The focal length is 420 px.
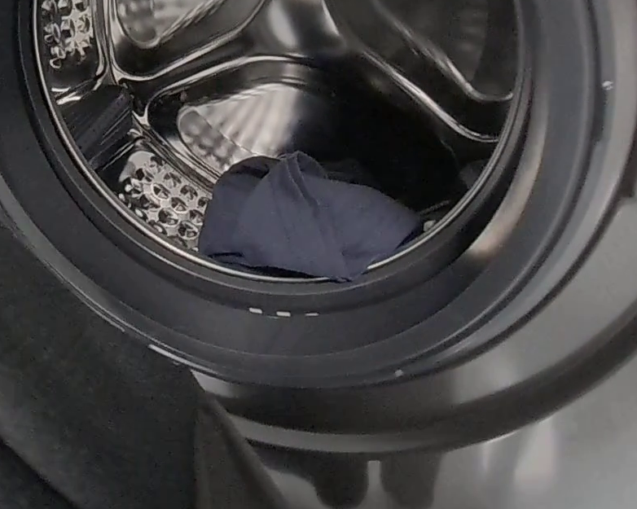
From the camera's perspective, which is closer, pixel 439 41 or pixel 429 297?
pixel 429 297

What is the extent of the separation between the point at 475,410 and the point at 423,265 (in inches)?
3.32

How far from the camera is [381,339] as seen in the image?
22.5cm

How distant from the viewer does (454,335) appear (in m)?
0.207

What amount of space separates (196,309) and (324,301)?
0.087 meters

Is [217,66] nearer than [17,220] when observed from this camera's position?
No

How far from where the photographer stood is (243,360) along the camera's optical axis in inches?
10.21

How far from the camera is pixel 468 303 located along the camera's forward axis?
19.7 cm

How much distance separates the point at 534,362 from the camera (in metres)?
0.209

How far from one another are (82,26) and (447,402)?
1.638ft

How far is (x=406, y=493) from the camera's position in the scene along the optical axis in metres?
0.305

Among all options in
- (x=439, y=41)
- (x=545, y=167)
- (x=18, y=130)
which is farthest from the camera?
(x=439, y=41)

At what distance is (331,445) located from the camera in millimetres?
285

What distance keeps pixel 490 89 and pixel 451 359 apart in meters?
0.319

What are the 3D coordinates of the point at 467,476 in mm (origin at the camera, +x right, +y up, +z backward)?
(103, -143, -277)

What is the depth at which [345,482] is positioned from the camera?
0.310 meters

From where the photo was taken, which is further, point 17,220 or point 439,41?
point 439,41

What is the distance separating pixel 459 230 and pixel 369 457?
15.3 centimetres

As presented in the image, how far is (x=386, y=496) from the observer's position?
0.311m

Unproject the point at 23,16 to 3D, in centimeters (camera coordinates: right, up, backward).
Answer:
(-17.9, 15.0, -19.3)

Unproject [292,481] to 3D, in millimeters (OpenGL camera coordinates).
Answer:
(-11, -179, -329)

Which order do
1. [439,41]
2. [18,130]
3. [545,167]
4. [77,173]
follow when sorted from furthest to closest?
[439,41]
[77,173]
[18,130]
[545,167]

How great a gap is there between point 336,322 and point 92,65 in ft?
1.373
